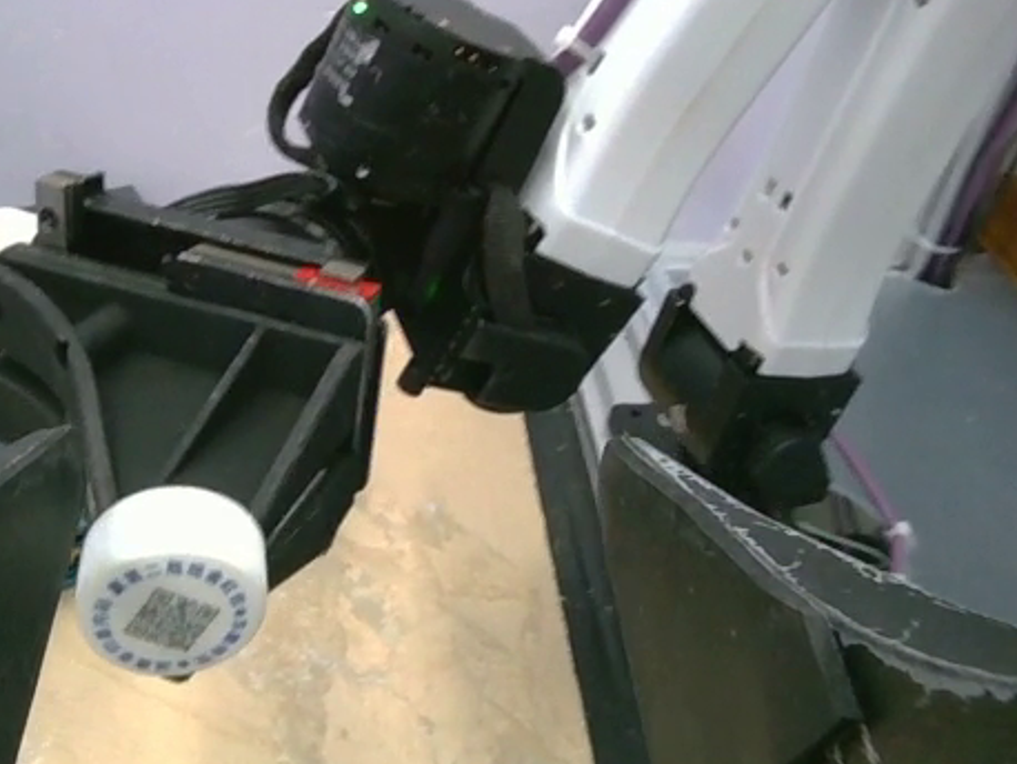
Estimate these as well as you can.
I'd like to know the width of the white cap seen at (174, 560).
0.028 meters
How far away from the viewer does the white cap seen at (174, 560) sit?
0.142 meters
